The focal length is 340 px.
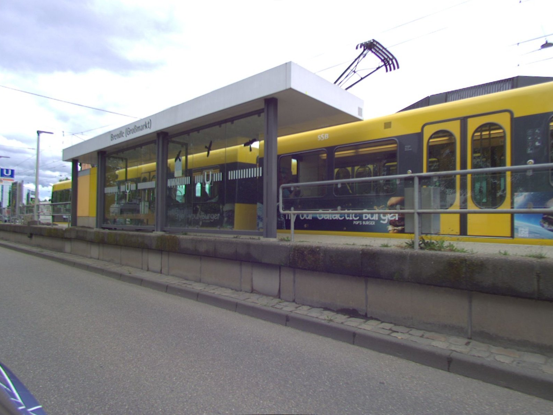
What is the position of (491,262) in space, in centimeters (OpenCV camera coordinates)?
(211, 52, 336)

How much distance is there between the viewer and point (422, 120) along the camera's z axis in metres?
6.46

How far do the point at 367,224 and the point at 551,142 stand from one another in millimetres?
3260

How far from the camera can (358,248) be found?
14.4 ft

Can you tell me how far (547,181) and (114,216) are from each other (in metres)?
10.0

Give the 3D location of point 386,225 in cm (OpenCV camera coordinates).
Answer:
(219, 34, 684)

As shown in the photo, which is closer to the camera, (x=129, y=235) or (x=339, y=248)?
(x=339, y=248)

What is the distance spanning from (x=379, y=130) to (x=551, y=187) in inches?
121

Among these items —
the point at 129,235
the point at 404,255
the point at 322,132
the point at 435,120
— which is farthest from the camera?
the point at 129,235

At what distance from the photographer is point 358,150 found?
951 cm

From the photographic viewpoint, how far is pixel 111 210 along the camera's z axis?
433 inches

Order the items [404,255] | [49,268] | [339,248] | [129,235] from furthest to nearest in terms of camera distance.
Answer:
1. [49,268]
2. [129,235]
3. [339,248]
4. [404,255]

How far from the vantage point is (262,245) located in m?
5.44

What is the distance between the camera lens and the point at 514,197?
5.33 metres

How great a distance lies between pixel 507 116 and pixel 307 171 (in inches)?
232

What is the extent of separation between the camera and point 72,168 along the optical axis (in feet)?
39.6

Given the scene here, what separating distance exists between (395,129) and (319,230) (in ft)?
8.74

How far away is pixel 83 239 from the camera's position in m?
10.7

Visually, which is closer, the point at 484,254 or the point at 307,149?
the point at 484,254

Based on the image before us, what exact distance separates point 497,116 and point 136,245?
7841 millimetres

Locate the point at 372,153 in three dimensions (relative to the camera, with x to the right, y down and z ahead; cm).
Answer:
(261, -143, 939)

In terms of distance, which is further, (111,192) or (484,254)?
(111,192)

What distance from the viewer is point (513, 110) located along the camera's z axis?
18.4 ft
